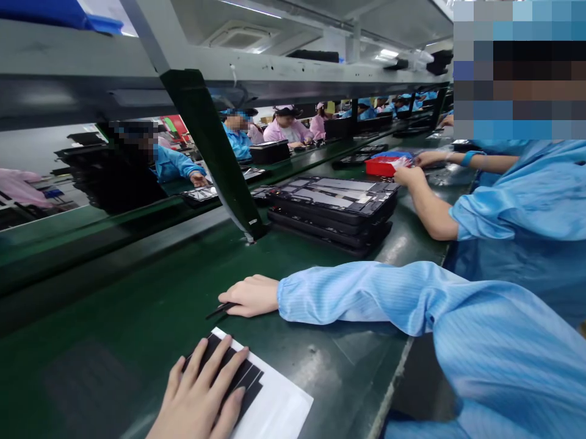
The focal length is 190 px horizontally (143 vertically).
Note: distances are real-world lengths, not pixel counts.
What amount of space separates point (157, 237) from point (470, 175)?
1090 mm

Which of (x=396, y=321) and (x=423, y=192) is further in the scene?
(x=423, y=192)

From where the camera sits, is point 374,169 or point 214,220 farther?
point 374,169

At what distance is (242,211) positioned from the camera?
1.340 ft

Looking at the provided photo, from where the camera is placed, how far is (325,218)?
0.359 m

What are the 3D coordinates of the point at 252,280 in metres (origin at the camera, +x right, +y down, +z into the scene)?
(-0.066, 0.130, 0.305)

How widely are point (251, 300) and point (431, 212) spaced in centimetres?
40.1

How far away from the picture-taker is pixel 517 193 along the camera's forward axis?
0.288 meters

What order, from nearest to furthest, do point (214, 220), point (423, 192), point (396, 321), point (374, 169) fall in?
1. point (396, 321)
2. point (423, 192)
3. point (214, 220)
4. point (374, 169)

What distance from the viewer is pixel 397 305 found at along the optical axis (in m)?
0.232

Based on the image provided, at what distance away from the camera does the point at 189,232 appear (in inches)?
22.55

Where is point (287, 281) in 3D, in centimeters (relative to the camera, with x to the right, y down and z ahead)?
(-0.9, 12.5, 28.6)

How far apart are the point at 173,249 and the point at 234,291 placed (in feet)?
1.049

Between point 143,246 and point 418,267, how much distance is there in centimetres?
65.1

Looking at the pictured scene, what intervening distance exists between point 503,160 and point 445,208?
49.2cm

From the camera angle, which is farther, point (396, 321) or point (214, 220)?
point (214, 220)

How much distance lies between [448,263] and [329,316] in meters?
0.471

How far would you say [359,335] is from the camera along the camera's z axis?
24.4 centimetres

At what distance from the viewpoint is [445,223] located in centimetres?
36.2

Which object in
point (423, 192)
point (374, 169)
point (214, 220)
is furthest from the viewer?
point (374, 169)

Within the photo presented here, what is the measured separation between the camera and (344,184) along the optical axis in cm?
42.2

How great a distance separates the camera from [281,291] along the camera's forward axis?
10.87 inches

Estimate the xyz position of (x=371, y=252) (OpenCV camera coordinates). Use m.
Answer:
(0.155, 0.086, 0.379)
